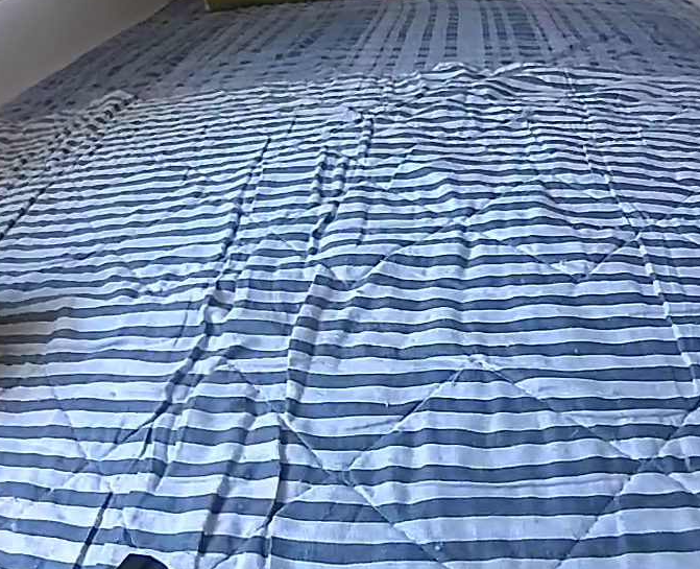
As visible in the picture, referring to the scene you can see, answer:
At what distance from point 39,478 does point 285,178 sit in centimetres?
29.6

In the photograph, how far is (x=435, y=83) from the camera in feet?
2.154

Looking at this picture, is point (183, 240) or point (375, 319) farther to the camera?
point (183, 240)

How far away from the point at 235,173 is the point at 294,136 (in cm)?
8.3

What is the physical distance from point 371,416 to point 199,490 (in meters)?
0.084

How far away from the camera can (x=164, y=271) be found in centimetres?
41.2

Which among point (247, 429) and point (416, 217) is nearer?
point (247, 429)

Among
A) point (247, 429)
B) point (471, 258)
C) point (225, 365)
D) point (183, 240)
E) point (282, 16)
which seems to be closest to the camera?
point (247, 429)

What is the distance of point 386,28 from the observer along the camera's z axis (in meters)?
0.949

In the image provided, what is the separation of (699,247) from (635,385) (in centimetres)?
13.9

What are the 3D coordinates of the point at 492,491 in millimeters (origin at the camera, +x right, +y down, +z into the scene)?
(56, 82, 242)

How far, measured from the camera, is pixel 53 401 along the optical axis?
12.74 inches

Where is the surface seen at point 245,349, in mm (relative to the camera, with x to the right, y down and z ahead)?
(-55, 33, 334)

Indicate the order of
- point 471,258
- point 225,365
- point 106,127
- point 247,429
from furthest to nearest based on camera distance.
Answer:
point 106,127, point 471,258, point 225,365, point 247,429

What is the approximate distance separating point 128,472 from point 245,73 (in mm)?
641

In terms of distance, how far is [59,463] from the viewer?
28.6 centimetres

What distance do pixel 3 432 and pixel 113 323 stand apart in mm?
95

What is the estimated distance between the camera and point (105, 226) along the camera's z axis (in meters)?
0.485

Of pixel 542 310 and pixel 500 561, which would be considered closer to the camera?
pixel 500 561

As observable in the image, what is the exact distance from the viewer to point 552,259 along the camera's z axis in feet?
1.196

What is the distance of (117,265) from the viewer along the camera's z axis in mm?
426

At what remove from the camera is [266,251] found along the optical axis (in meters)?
0.411

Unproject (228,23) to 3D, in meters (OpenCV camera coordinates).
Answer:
(-0.243, -0.505, 1.159)
